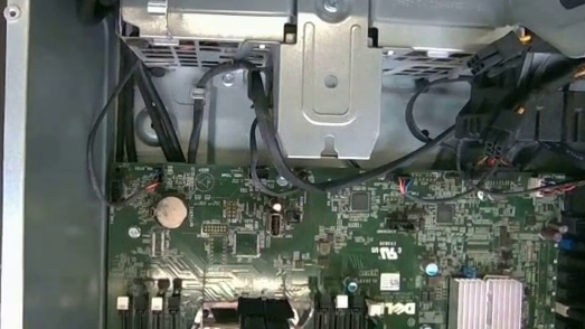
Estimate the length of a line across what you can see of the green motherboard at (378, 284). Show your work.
True size: about 30.5 cm
Edges: (109, 260), (553, 300)
Size in the image = sqrt((553 - 109)^2 + (300 - 260)^2) = 446 px
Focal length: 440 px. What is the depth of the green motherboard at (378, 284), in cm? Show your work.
Distance from the camera = focal length * true size / size in the image = 440 * 30.5 / 446 = 30.1 cm
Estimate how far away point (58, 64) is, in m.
0.186
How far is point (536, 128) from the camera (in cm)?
22.2
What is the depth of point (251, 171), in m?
0.288
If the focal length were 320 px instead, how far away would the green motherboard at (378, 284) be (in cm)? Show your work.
Distance from the camera = focal length * true size / size in the image = 320 * 30.5 / 446 = 21.9 cm
